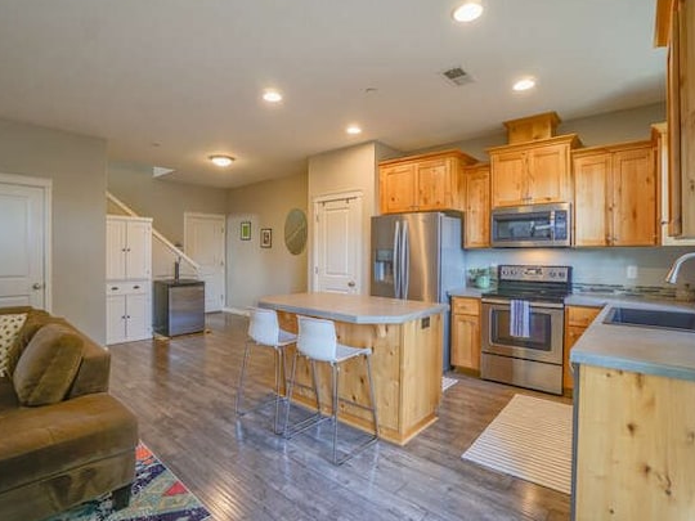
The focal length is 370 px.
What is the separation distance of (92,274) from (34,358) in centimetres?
282

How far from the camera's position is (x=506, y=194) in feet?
12.6

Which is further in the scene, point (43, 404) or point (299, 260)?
point (299, 260)

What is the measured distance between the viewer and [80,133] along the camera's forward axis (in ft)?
13.8

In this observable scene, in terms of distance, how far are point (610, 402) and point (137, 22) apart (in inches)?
122

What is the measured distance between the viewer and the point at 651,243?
3.22 meters

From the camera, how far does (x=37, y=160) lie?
157 inches

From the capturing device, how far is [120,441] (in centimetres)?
177

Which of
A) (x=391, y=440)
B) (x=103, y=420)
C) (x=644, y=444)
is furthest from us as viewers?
(x=391, y=440)

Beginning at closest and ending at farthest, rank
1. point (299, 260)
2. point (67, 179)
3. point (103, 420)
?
1. point (103, 420)
2. point (67, 179)
3. point (299, 260)

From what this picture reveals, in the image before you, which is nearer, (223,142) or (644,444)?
(644,444)

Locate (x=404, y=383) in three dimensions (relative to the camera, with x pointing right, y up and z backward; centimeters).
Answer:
(38, -82, -247)

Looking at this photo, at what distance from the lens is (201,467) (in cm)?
215

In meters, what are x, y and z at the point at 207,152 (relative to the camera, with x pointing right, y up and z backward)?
(-1.96, 1.51, -5.06)

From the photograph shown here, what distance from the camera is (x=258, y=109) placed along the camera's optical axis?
11.5 ft

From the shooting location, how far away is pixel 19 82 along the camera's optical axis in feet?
9.59

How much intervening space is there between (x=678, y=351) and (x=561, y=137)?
263 cm

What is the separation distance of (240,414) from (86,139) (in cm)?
383

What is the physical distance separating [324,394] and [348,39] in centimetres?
254

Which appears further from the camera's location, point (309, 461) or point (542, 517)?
point (309, 461)

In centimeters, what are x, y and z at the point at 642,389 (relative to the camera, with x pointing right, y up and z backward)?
(109, -47, -140)

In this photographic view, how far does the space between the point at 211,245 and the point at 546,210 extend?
21.7ft

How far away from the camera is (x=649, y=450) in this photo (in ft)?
4.60
